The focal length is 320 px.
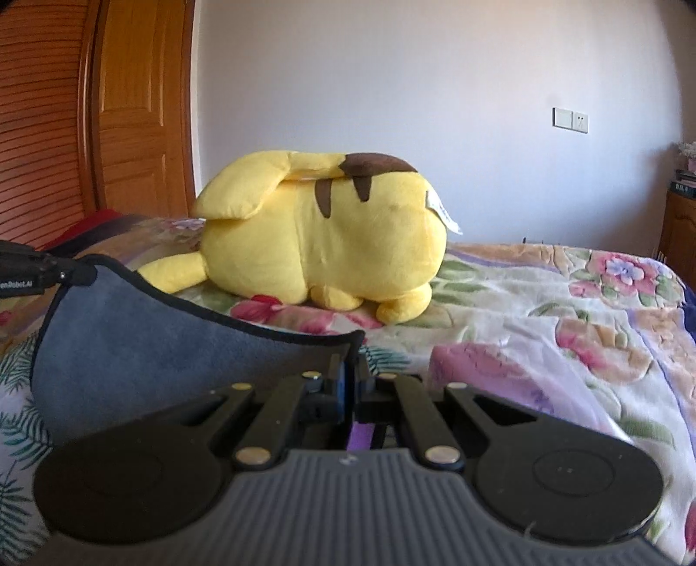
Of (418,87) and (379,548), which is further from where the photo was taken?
(418,87)

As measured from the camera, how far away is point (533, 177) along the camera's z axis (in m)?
1.15

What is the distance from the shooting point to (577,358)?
0.32 metres

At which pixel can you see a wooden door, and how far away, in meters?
(131, 109), 1.115 meters

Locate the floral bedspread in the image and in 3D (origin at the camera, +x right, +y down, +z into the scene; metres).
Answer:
(544, 314), at (0.293, 0.042, 0.423)

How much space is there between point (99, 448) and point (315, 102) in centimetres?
156.9

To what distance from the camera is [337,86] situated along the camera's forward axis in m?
1.27

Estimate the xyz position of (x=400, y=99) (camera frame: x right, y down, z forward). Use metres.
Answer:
(0.215, -0.805, 1.212)

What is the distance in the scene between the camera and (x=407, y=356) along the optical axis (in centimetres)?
31.7

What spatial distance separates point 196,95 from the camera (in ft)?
4.86

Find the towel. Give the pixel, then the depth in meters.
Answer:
[152,348], 0.177 meters

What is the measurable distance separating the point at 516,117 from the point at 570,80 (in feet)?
1.09

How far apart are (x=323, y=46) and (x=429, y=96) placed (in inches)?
22.00

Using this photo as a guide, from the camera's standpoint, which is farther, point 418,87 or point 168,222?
point 418,87

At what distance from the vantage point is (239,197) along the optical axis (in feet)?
1.36

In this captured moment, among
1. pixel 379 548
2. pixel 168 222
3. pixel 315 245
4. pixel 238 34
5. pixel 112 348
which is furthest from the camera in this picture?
pixel 238 34

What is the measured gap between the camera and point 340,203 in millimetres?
420

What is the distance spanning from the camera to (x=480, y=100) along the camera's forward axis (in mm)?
1102

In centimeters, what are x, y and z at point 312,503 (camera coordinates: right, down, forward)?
(-0.6, 3.5, 4.4)

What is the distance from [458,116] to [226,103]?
47.16 inches
